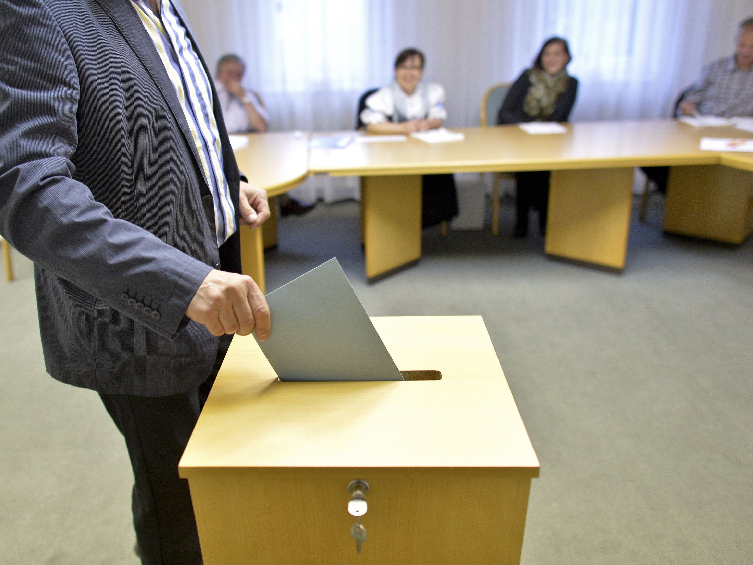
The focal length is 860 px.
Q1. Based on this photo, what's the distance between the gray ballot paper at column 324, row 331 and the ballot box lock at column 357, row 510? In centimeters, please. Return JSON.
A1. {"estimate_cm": 22.1}

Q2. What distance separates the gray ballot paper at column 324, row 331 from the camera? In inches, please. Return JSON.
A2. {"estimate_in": 42.5}

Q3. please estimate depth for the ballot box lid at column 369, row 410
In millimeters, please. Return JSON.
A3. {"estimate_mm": 1091}

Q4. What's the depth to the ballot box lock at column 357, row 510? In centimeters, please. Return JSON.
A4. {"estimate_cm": 102.6}

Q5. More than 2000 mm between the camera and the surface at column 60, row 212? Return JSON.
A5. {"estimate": false}

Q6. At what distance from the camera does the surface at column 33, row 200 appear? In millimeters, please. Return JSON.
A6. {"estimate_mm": 995}

